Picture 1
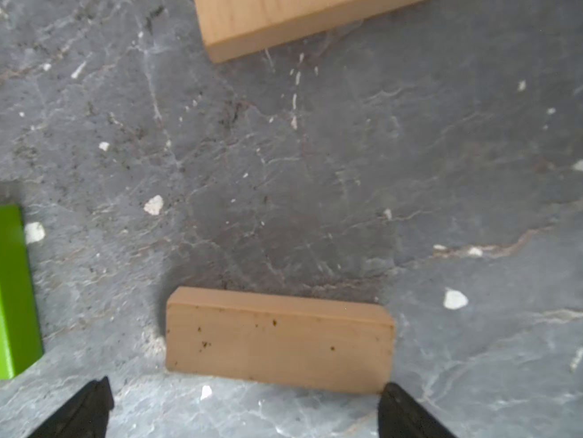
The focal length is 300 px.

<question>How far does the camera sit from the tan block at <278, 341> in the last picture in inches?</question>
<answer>3.9 inches</answer>
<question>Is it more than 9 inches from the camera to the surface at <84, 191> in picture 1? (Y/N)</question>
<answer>N</answer>
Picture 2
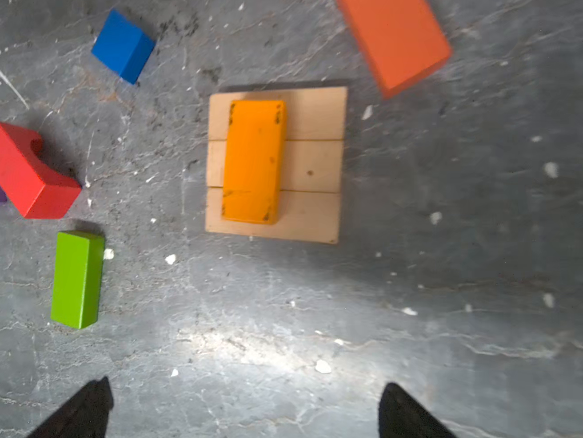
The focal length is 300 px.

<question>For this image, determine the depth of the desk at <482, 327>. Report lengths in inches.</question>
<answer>6.5 inches</answer>
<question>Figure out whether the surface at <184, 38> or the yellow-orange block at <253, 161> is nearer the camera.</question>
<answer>The yellow-orange block at <253, 161></answer>
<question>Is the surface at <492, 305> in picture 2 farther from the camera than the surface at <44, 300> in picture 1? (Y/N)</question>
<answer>Y</answer>
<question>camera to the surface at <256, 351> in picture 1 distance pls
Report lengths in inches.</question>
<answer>3.9 inches</answer>
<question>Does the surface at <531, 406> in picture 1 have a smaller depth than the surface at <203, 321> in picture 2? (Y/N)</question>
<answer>Y</answer>
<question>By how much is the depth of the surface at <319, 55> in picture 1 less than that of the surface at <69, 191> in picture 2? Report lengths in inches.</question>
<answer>3.4 inches</answer>
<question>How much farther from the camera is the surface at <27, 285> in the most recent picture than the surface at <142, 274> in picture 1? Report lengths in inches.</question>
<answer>3.9 inches</answer>
